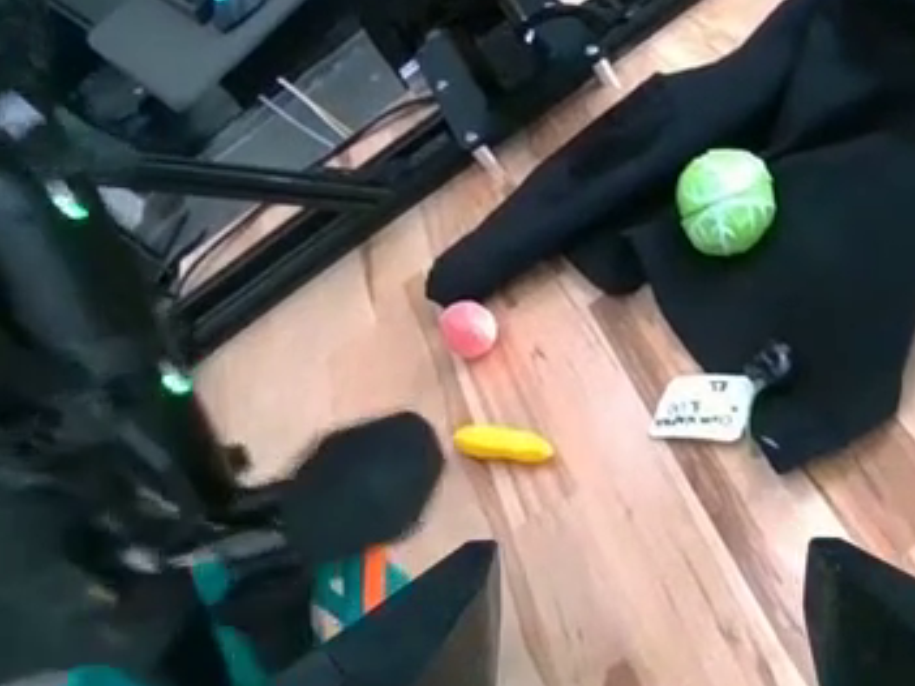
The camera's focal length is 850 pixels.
What's the lime-green ball at column 728, row 194's width? No need to be exact. Answer in a sentence. Answer: The width of the lime-green ball at column 728, row 194 is 48 mm.
